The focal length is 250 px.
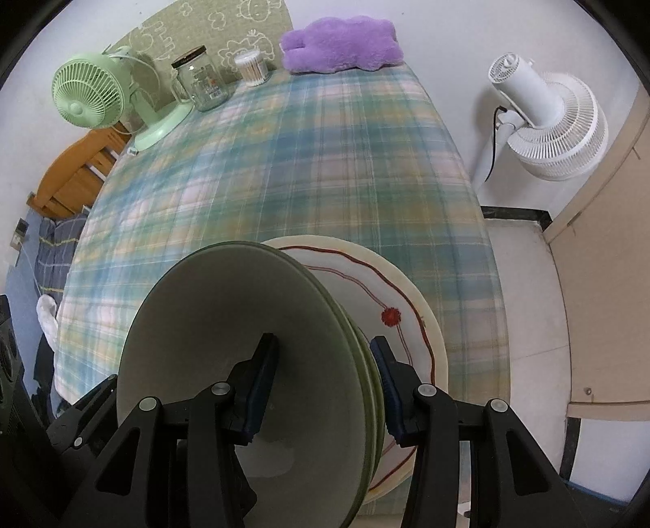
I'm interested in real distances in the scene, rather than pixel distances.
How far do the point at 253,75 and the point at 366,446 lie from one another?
569 mm

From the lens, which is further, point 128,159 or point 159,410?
point 128,159

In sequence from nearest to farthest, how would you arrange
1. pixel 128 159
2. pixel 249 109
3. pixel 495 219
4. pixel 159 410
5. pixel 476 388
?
pixel 159 410
pixel 476 388
pixel 249 109
pixel 128 159
pixel 495 219

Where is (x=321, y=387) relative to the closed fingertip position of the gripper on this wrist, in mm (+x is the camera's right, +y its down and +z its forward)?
(-2, 9, -33)

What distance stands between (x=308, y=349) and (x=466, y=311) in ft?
0.49

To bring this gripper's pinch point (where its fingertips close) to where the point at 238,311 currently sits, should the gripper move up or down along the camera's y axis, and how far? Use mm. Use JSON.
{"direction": "up", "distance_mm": 20}

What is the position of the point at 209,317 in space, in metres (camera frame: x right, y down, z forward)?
(-0.058, 0.020, 0.118)

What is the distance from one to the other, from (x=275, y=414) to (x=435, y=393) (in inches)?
3.24

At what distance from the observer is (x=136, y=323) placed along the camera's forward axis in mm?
101

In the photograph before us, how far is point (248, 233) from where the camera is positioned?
249mm

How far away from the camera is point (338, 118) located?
0.29m

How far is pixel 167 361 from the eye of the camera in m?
0.11

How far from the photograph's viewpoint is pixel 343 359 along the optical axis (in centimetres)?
7.6

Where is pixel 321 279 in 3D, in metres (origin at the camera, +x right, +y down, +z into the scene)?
(-0.001, 0.001, 0.168)

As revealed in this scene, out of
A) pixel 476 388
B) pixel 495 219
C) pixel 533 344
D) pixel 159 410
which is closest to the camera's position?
pixel 159 410

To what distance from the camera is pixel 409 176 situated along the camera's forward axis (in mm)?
239

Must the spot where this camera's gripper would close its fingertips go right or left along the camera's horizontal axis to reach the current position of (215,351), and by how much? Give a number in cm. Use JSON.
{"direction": "left", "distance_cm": 5.9}

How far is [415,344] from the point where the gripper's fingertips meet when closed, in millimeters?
55

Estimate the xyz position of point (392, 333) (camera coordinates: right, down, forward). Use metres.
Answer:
(0.043, 0.034, 0.146)

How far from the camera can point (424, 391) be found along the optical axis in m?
0.07

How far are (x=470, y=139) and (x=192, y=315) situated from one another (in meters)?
0.80

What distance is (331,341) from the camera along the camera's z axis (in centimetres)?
8.2

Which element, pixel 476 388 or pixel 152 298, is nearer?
pixel 152 298

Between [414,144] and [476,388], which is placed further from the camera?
[414,144]

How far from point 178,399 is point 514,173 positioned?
1072mm

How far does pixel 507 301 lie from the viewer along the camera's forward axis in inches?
32.65

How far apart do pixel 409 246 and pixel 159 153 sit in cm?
47.6
